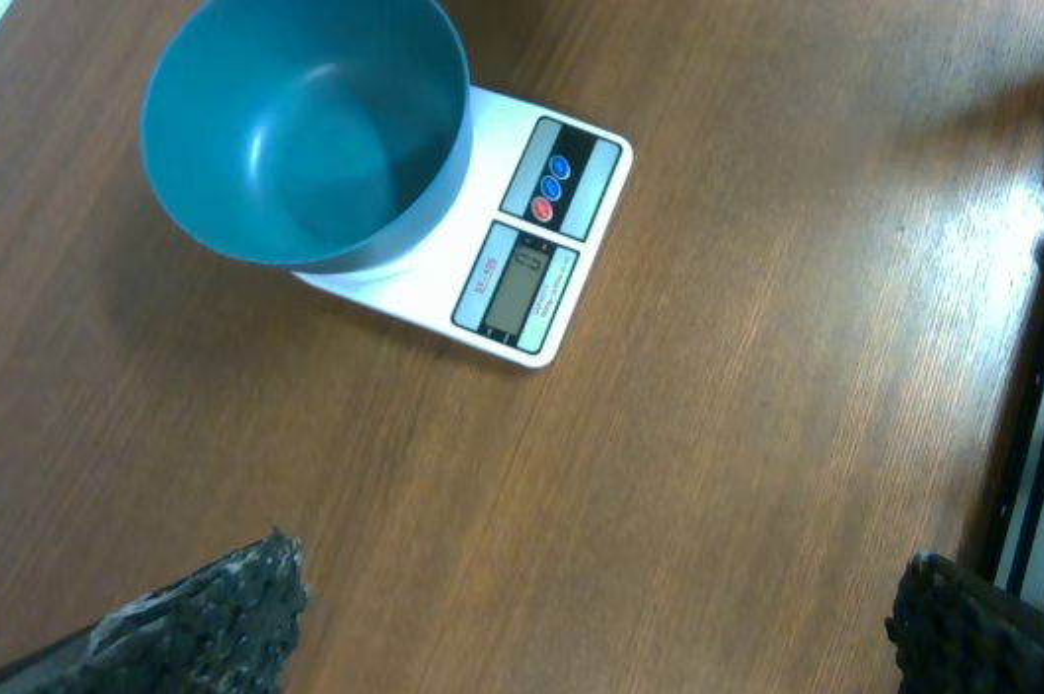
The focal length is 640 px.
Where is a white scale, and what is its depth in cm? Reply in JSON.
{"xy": [486, 284], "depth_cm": 37.5}
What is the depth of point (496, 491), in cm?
36.9
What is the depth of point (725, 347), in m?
0.38
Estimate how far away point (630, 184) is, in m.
0.41
